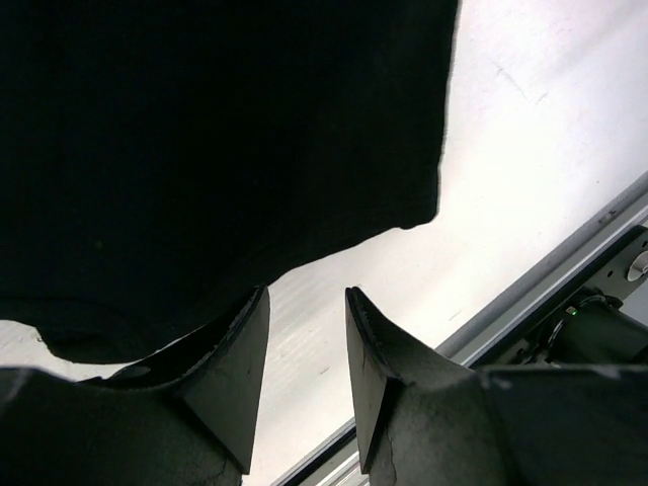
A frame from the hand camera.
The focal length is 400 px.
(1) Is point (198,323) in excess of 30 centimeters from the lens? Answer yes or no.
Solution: No
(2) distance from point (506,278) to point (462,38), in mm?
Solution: 164 millimeters
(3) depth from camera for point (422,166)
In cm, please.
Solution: 17.9 centimeters
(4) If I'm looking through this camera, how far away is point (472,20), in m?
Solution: 0.176 meters
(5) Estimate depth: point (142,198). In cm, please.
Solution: 13.7 centimeters
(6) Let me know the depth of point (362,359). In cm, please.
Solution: 9.0 centimeters
